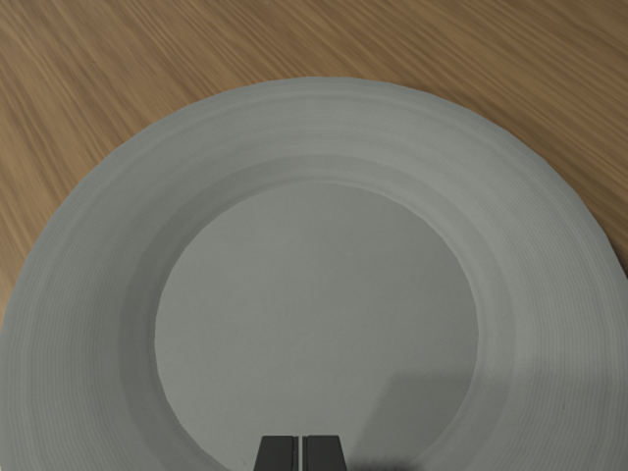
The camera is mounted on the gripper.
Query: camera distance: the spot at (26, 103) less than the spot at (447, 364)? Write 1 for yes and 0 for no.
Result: 0
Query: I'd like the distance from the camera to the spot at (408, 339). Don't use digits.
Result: five inches
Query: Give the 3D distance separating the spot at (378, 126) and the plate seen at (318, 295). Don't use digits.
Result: two inches
